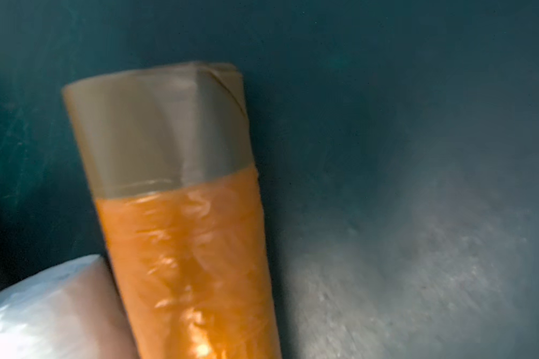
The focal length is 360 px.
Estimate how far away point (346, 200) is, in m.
0.123
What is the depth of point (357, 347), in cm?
13.7
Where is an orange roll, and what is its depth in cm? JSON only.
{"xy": [161, 122], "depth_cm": 8.4}
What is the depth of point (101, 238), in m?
0.142
